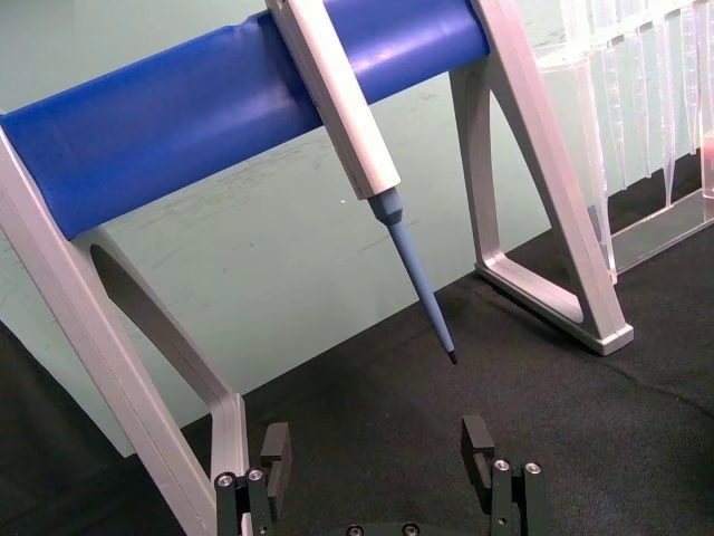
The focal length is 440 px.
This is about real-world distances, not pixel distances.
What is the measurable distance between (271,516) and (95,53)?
605 millimetres

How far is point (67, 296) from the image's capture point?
23.0 centimetres

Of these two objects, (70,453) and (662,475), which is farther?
(70,453)

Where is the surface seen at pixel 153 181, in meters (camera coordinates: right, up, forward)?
(-0.113, 0.044, 0.241)

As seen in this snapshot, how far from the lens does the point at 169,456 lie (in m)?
0.248

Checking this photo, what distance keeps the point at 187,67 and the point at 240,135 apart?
44mm

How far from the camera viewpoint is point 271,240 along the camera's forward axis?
68.0cm

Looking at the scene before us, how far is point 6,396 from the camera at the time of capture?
1.807ft

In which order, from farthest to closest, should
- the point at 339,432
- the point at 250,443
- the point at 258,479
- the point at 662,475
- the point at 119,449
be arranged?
the point at 119,449
the point at 250,443
the point at 339,432
the point at 662,475
the point at 258,479

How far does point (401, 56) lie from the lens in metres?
0.247

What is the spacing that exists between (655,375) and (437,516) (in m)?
0.161

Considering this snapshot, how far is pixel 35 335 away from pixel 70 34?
0.388 metres

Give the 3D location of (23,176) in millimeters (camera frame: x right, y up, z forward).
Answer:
(-173, 43, 224)

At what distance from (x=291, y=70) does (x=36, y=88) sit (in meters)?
0.468

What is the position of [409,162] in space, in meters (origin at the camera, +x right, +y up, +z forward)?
(0.085, 0.164, 0.729)

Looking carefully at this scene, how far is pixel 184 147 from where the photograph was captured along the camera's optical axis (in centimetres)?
24.1

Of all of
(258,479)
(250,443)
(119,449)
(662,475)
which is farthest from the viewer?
(119,449)

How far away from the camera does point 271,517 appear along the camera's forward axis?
5.25 inches

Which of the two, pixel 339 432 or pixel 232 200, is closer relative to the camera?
pixel 339 432

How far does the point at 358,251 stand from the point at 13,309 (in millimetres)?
488

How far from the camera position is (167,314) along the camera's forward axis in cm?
33.1

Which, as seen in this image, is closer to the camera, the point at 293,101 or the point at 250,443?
the point at 293,101

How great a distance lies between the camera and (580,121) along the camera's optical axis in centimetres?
32.7
